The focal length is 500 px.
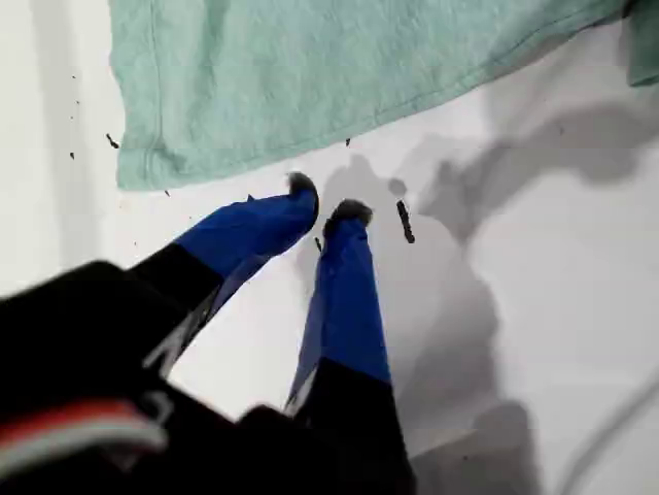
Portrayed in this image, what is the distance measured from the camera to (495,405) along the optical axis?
7.15 inches

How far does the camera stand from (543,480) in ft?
0.575

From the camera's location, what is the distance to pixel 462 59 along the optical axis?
167 millimetres

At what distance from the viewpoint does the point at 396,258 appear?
0.192 metres

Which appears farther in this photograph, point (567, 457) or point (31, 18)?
point (31, 18)

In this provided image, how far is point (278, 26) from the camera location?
19.5 centimetres

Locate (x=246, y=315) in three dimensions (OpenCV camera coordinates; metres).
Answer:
(-0.037, 0.031, 0.231)

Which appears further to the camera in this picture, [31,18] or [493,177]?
[31,18]

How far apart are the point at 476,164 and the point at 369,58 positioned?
5.4cm

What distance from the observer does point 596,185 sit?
15.7 cm

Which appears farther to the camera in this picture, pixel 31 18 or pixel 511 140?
pixel 31 18

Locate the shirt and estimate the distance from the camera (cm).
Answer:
(310, 72), 19.3 cm

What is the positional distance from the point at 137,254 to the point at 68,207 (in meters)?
0.054

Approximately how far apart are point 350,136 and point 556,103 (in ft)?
0.231

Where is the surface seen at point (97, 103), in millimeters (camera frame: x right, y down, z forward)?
(-115, -73, 256)

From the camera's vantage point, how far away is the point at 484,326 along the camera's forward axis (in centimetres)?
18.0

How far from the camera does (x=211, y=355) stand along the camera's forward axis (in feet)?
0.805

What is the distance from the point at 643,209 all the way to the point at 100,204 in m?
0.242
